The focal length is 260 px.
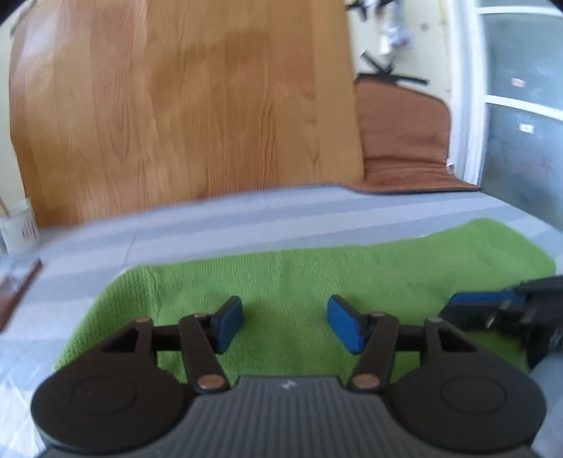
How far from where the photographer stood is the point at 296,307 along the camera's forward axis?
159mm

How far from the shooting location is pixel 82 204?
17.10 inches

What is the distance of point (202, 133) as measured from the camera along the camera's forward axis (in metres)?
0.45

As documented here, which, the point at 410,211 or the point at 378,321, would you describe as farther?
the point at 410,211

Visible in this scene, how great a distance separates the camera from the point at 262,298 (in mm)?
163

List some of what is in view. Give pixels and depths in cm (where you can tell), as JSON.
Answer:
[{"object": "phone", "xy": [17, 289]}, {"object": "striped grey sheet", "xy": [246, 218], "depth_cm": 36.5}, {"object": "green knitted garment", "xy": [299, 281], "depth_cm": 17.4}, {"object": "brown cushion", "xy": [401, 140], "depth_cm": 55.3}, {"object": "wood-pattern panel", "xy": [182, 105], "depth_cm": 41.7}]

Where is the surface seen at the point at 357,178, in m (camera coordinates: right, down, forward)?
(0.151, -0.138, 0.547)

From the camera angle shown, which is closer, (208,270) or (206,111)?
(208,270)

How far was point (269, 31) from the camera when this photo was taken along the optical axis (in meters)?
0.38

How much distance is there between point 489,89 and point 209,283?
75.4 centimetres

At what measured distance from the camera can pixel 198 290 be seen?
0.17 m

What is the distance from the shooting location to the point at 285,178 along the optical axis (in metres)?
0.54

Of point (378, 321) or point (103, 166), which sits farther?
point (103, 166)

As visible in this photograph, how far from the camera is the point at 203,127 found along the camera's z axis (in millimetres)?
448

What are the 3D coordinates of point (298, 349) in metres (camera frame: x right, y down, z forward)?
(0.006, 0.059, 0.137)

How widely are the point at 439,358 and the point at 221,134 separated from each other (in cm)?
49.8

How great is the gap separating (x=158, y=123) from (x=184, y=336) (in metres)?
0.47

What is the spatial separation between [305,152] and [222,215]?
0.794 ft
